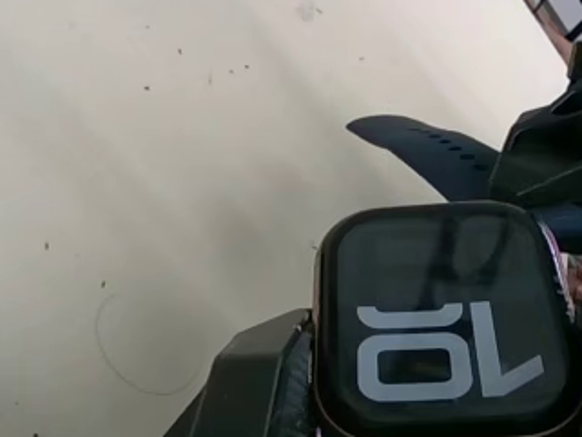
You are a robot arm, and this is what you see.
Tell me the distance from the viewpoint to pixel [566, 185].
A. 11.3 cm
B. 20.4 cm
A.
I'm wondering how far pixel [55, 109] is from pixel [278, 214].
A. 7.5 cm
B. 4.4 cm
A.
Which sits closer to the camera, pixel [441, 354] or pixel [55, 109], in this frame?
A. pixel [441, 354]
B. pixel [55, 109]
A.
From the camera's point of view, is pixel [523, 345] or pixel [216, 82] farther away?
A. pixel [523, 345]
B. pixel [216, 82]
B.
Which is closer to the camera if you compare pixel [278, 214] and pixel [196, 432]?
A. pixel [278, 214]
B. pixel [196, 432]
B.
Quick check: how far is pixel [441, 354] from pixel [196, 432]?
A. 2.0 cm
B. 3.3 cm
B.
